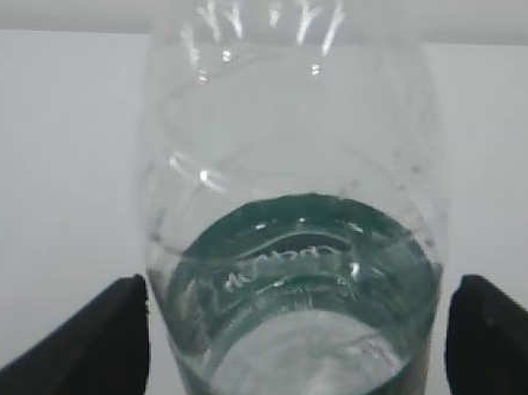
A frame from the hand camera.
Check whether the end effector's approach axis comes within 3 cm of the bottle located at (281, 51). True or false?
true
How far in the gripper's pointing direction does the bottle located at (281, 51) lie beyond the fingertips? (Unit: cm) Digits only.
29.6
